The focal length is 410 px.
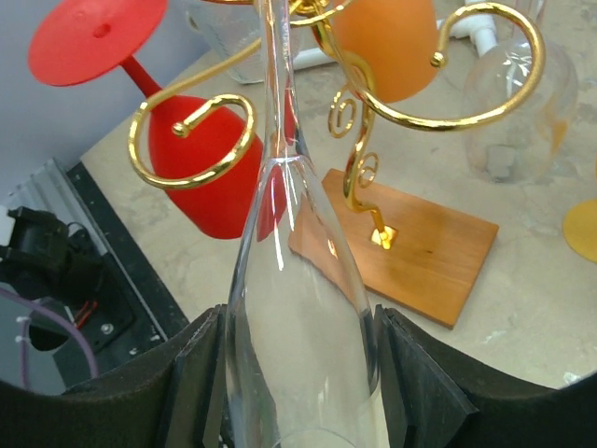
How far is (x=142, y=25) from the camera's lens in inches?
7.33

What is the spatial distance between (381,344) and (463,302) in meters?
0.32

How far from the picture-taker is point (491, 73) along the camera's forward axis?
246mm

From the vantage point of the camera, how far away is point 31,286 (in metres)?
0.46

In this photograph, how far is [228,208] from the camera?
29.3cm

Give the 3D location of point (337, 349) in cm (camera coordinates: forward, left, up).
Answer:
(12.0, -1.2, -3.7)

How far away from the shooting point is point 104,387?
6.7 cm

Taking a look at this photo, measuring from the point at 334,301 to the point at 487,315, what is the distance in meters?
0.34

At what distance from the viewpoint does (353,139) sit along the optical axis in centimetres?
55.4

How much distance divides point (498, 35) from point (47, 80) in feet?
1.90

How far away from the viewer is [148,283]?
54.6 centimetres

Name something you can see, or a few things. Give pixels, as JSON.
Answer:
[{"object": "clear wine glass", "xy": [299, 309]}]

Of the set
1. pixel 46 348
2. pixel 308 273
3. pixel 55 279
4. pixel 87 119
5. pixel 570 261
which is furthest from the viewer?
pixel 87 119

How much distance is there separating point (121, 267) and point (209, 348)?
0.52 meters

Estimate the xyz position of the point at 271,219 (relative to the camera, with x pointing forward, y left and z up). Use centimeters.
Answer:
(11.7, 0.8, 0.1)

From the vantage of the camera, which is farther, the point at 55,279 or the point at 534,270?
the point at 55,279

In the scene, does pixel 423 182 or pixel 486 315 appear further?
pixel 423 182

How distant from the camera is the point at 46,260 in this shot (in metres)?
0.46
